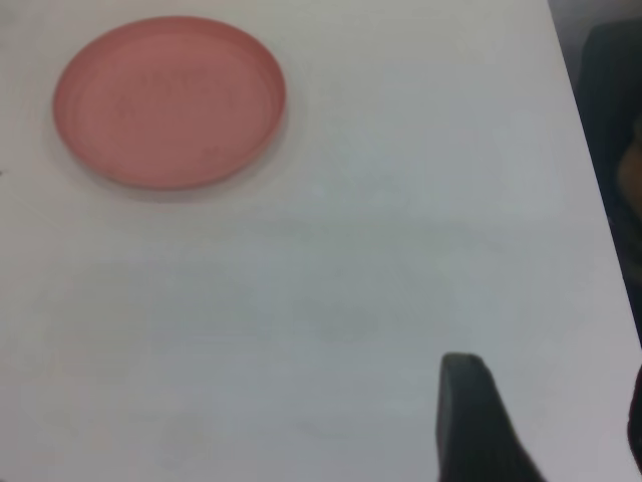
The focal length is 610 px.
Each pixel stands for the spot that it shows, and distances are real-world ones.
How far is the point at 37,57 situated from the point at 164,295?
11.51 inches

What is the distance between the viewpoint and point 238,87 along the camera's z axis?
57.1cm

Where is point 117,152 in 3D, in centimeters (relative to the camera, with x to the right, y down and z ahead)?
(-17.0, -8.1, 52.8)

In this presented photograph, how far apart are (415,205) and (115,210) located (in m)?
0.249

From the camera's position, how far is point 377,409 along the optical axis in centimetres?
42.4

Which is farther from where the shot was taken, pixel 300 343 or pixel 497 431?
pixel 300 343

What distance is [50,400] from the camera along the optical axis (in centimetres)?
42.0

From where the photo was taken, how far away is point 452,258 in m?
0.489

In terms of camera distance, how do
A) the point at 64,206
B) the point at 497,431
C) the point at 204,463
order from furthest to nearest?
1. the point at 64,206
2. the point at 204,463
3. the point at 497,431

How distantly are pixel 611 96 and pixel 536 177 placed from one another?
0.298m

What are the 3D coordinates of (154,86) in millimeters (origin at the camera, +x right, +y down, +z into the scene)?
(-149, -148, 569)

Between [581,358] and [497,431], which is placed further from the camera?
[581,358]

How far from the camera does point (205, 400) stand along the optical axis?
424 mm

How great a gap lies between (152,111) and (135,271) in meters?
0.161

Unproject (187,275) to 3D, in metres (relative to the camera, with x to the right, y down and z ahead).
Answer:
(-0.100, 0.023, 0.474)

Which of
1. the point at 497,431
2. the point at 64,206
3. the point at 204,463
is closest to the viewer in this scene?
the point at 497,431

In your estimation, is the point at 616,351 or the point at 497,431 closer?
the point at 497,431

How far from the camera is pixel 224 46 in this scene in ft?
1.952

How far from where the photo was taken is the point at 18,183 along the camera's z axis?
51.4cm

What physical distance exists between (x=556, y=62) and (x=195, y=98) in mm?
352

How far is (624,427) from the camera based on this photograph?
0.424 metres

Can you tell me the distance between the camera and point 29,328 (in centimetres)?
44.7

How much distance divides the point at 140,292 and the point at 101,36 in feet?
0.884
